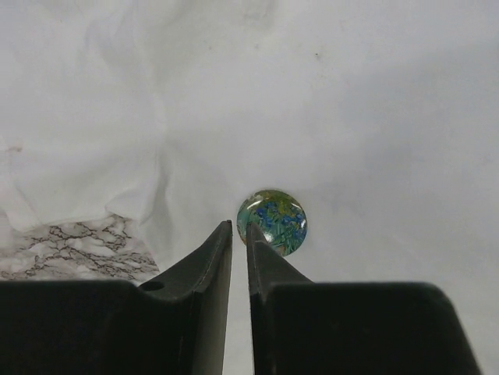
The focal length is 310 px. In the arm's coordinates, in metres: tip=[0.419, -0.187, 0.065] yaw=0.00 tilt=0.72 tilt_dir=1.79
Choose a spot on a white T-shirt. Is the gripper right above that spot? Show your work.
White T-shirt: at (151, 112)
Going straight down, the gripper lands at: (252, 212)
Error right in the picture ≈ -0.064 m
Error up in the picture ≈ 0.060 m
Picture right, in the arm's axes = (cos(yaw), sin(yaw)) = (cos(0.00), sin(0.00)) = (1.000, 0.000)
Picture up, in the arm's axes = (-sin(yaw), cos(yaw)) = (0.000, 1.000)
Move = error right × picture right + error up × picture up = -0.064 × (1.000, 0.000) + 0.060 × (0.000, 1.000) = (-0.064, 0.060) m
New position = tip + move = (0.419, -0.187) + (-0.064, 0.060) = (0.355, -0.127) m
Length of the move = √((-0.064)² + 0.060²) = 0.088 m
Lined up (within 0.02 m)? 0.088 ≥ 0.02, so no
